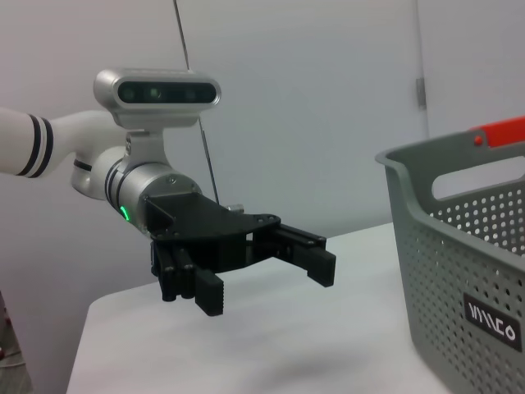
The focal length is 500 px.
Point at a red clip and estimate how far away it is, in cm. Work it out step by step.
Location: (500, 130)
Edge pixels: (501, 120), (506, 144)
Size in the image = √((506 − 501)² + (144 − 120)²) = 25 px
True size ≈ 2.5 cm
Depth = focal length × true size / size in the image = 500 × 2.5 / 25 = 50.0 cm
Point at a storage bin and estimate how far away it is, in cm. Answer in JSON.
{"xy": [459, 255], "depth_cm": 34.9}
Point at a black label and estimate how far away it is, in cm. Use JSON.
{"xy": [492, 322], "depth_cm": 32.9}
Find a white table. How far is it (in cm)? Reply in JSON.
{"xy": [271, 345], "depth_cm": 53.6}
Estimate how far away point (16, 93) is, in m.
0.736
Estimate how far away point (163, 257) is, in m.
0.330
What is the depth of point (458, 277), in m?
0.358
